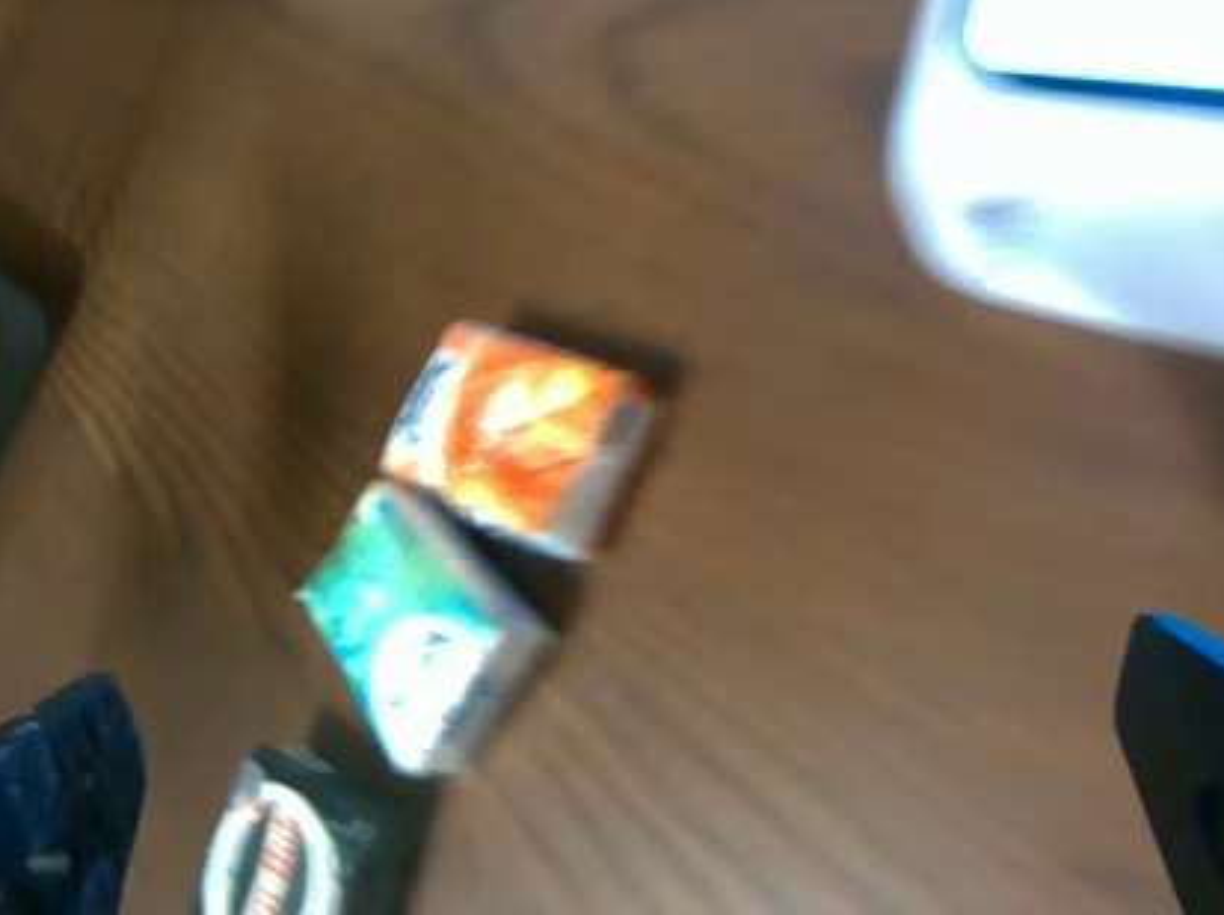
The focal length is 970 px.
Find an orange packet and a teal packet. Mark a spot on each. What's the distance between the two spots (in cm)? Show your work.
Orange packet: at (526, 421), depth ≈ 27.8 cm
Teal packet: at (440, 644), depth ≈ 26.6 cm
Difference in the image plane ≈ 6.5 cm
Depth difference = 27.8 - 26.6 = 1.2 cm
Distance = √(difference in the image plane² + depth difference²) = √(6.5² + 1.2²) = 6.6 cm
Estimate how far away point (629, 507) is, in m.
0.282
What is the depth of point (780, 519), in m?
0.255
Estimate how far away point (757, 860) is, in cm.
23.0
